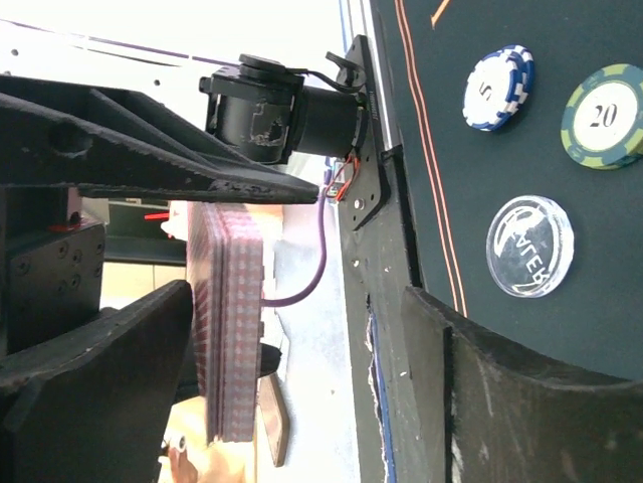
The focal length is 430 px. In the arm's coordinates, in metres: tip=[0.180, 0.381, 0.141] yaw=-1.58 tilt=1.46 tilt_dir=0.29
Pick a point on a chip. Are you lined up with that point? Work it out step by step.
Chip: pixel (616, 110)
Spot straight below the gripper: (294, 291)
Error right in the picture ≈ 0.050 m
Error up in the picture ≈ 0.069 m
Picture right, in the arm's axes = (cos(yaw), sin(yaw)) = (cos(-1.58), sin(-1.58)) = (-0.009, -1.000)
Picture up, in the arm's axes = (-sin(yaw), cos(yaw)) = (1.000, -0.009)
Move = error right × picture right + error up × picture up = 0.050 × (-0.009, -1.000) + 0.069 × (1.000, -0.009) = (0.069, -0.051) m
Goal = tip + move = (0.180, 0.381) + (0.069, -0.051) = (0.249, 0.330) m
Length of the move = √(0.069² + (-0.051)²) = 0.086 m
Lined up (within 0.02 m)? 0.086 ≥ 0.02, so no
